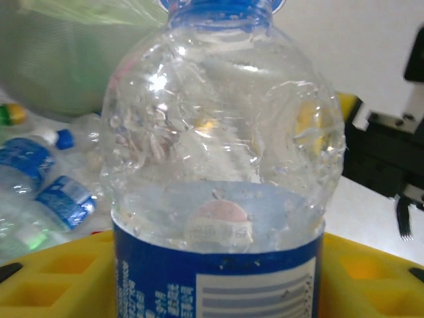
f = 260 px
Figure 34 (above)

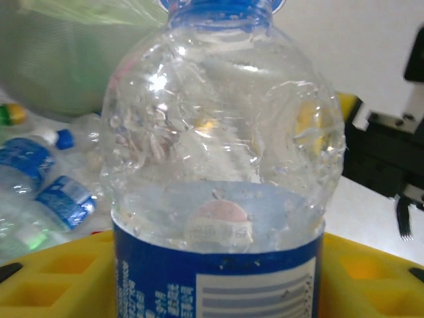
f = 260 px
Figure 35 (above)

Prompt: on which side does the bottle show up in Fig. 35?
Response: left

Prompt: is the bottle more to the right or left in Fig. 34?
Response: left

